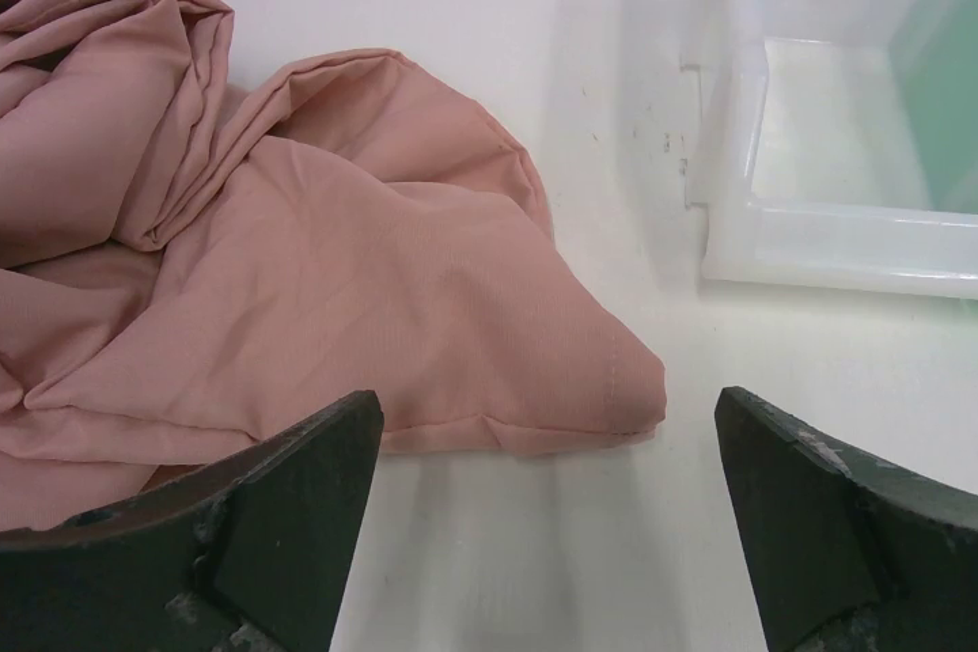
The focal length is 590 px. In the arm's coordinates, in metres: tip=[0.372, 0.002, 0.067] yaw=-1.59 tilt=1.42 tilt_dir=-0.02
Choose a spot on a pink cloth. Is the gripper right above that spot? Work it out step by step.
Pink cloth: pixel (269, 250)
Going straight down, the gripper lands at: (551, 444)
Gap right in the image: about -0.092 m
Gap up in the image: about 0.060 m
Image right, in the arm's axes = (cos(yaw), sin(yaw)) = (cos(-1.59), sin(-1.59)) = (-0.019, -1.000)
Image up, in the arm's axes = (-sin(yaw), cos(yaw)) = (1.000, -0.019)
Move = gap right * image right + gap up * image up = -0.092 * (-0.019, -1.000) + 0.060 * (1.000, -0.019) = (0.062, 0.091) m
Goal = tip + move = (0.372, 0.002) + (0.062, 0.091) = (0.434, 0.093) m
Length of the move = sqrt(0.062^2 + 0.091^2) = 0.110 m
Lined up (within 0.02 m)? 0.110 >= 0.02, so no
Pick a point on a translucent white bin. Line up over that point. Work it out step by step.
Translucent white bin: pixel (913, 118)
Going straight down, the gripper lands at: (551, 444)
Gap right in the image: about 0.171 m
Gap up in the image: about 0.163 m
Image right, in the arm's axes = (cos(yaw), sin(yaw)) = (cos(-1.59), sin(-1.59)) = (-0.019, -1.000)
Image up, in the arm's axes = (-sin(yaw), cos(yaw)) = (1.000, -0.019)
Move = gap right * image right + gap up * image up = 0.171 * (-0.019, -1.000) + 0.163 * (1.000, -0.019) = (0.160, -0.174) m
Goal = tip + move = (0.372, 0.002) + (0.160, -0.174) = (0.532, -0.172) m
Length of the move = sqrt(0.160^2 + (-0.174)^2) = 0.236 m
Lined up already (within 0.02 m)? 0.236 >= 0.02, so no
